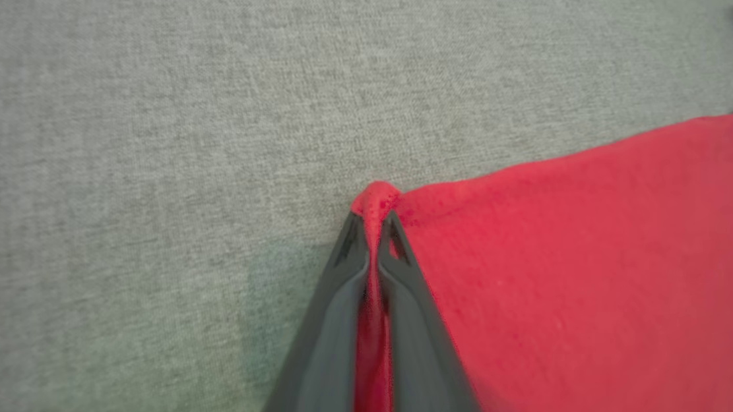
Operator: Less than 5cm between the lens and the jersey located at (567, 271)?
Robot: No
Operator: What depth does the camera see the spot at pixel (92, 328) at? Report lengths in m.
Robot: Depth: 0.076m.
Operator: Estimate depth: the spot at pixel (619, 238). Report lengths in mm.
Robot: The depth is 113mm.
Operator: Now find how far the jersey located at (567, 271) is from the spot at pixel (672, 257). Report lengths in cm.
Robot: Roughly 4.8cm in a straight line.
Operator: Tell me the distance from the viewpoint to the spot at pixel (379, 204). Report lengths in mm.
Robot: Roughly 94mm from the viewpoint.
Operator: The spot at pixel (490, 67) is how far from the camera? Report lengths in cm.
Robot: Close to 12.1cm.
